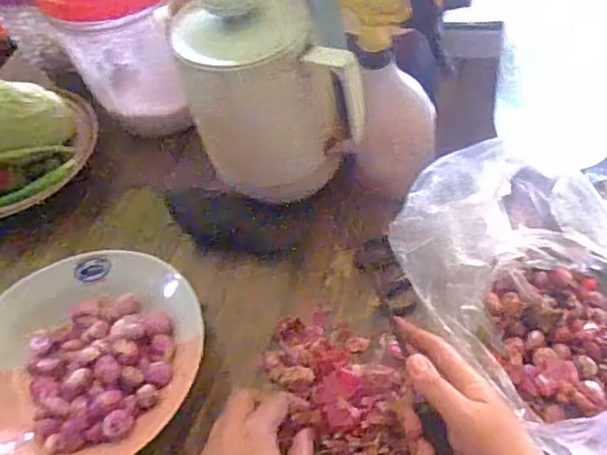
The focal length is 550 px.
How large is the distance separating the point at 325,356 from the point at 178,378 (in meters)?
0.12

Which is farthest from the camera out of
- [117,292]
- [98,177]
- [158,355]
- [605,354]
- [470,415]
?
[98,177]

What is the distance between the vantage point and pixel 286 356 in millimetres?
477

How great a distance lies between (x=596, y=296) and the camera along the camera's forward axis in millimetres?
443

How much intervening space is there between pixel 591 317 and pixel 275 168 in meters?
0.31

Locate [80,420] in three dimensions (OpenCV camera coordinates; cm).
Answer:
(-16.8, 14.8, 44.8)

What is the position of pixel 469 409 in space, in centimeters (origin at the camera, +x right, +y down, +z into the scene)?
(10.9, 12.0, 35.1)

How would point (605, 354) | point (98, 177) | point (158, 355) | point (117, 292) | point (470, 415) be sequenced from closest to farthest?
point (470, 415)
point (605, 354)
point (158, 355)
point (117, 292)
point (98, 177)

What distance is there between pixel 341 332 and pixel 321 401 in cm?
6.8

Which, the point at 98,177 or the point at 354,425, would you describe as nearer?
the point at 354,425

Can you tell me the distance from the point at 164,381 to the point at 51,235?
265mm

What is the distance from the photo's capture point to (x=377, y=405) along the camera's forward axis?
1.417 ft

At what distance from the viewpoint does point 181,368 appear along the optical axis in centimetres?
47.1

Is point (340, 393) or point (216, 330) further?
point (216, 330)

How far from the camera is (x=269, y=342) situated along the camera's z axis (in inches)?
19.52

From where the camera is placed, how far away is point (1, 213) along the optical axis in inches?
24.83

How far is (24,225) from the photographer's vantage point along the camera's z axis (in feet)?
2.09

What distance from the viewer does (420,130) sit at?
0.51 metres

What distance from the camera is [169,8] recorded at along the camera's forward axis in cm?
48.9

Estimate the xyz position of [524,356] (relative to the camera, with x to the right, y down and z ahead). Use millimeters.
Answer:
(181, 106, 432)

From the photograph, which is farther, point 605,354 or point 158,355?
point 158,355

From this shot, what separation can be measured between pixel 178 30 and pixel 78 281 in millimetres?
247

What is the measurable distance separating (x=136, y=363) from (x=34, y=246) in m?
0.24
